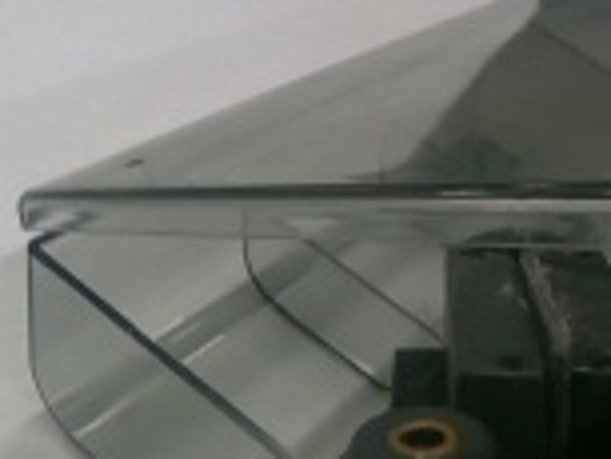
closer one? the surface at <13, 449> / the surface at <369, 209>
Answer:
surface at <369, 209>
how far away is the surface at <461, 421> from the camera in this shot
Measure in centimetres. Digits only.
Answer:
8
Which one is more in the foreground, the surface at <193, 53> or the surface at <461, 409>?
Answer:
surface at <461, 409>
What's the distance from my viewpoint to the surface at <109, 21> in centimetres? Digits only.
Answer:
31
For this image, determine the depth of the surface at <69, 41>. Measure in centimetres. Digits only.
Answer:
29
